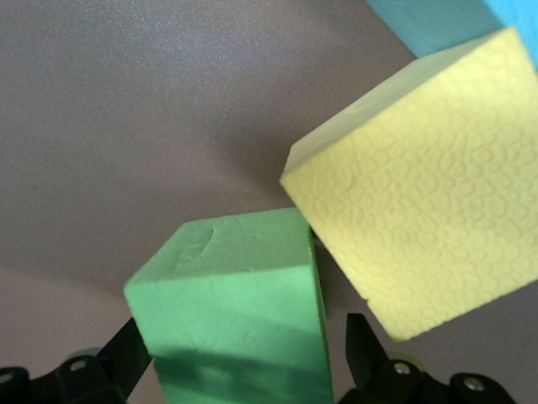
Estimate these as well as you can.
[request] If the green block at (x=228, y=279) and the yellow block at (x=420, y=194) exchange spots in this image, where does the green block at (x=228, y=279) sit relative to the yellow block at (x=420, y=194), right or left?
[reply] right
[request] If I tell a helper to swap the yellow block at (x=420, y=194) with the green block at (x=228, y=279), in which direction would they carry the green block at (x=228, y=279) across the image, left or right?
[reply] right
